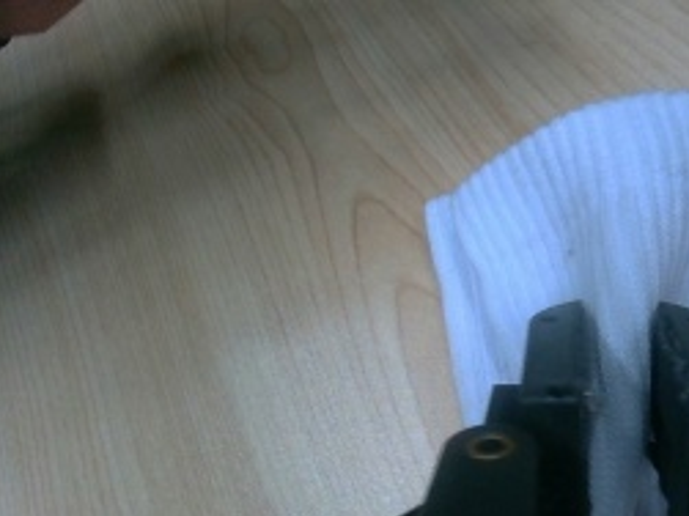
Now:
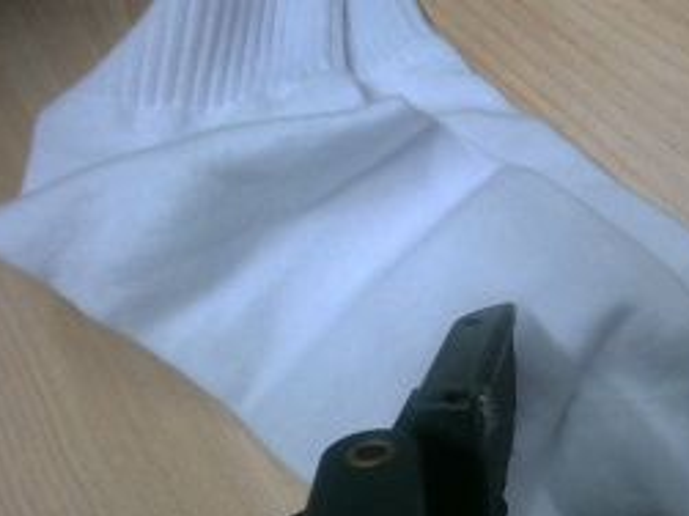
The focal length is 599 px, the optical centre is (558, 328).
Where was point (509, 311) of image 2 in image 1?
on the gripper
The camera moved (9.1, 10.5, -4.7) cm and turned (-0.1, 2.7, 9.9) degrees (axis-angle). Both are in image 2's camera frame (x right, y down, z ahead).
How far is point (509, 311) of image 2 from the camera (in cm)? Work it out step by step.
Match in image 1: it moves with the camera, so can't triangulate
Depth by eye ≈ 10.0 cm
